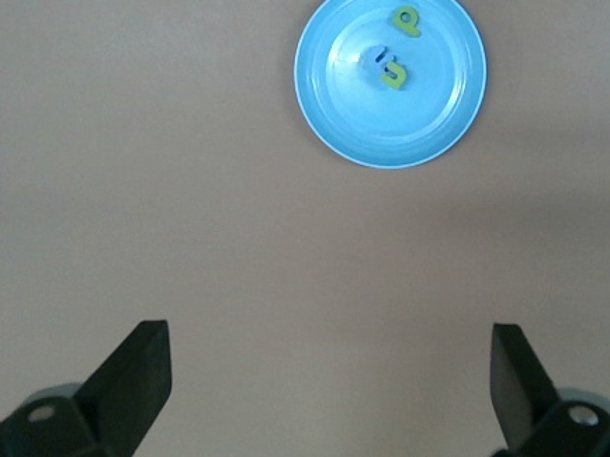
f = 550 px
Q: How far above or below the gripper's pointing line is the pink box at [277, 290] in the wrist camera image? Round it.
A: I can't tell, because I don't see any pink box.
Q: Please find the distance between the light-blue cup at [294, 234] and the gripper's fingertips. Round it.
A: I don't see any light-blue cup in this image.
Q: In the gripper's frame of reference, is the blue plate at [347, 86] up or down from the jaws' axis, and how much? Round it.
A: 4 inches up relative to the gripper axis.
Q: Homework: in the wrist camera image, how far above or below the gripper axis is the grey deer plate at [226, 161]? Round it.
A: I don't see the grey deer plate anywhere in the frame.
